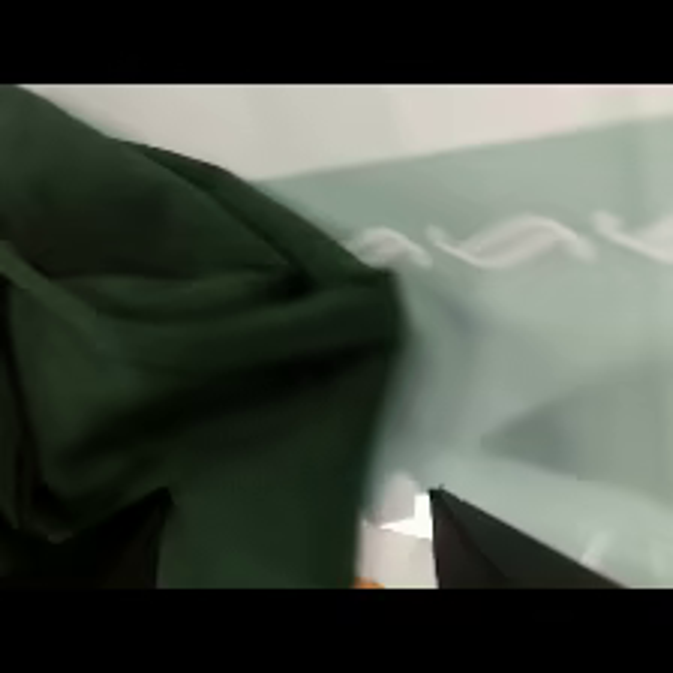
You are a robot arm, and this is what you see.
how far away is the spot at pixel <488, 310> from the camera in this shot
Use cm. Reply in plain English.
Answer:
Maybe 15.6 centimeters.
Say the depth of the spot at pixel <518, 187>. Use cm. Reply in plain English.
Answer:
Estimated at 14.0 centimeters.
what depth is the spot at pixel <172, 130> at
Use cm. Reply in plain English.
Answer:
Approximately 19.4 centimeters.
